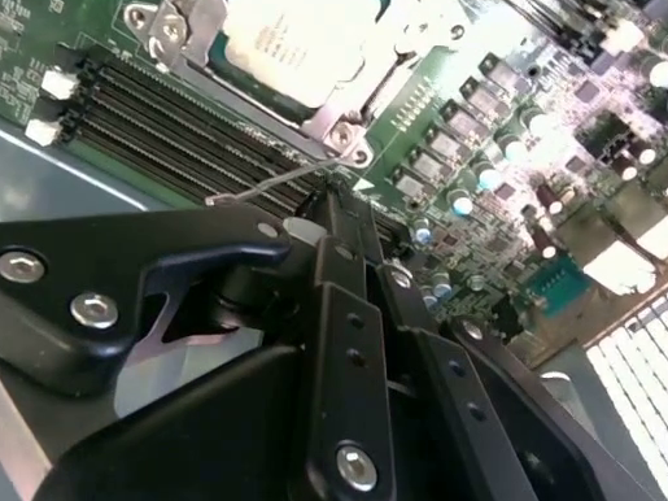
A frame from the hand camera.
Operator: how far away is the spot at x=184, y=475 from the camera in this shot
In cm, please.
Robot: Approx. 6.1cm.
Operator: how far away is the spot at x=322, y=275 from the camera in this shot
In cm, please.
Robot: Approx. 10.9cm.
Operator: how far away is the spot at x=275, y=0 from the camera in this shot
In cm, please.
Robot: Approx. 16.3cm.
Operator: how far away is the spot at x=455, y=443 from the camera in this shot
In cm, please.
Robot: Approx. 7.9cm.
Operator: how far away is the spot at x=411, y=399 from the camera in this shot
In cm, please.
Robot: Approx. 9.4cm.
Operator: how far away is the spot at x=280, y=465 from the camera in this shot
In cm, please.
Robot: Approx. 6.9cm.
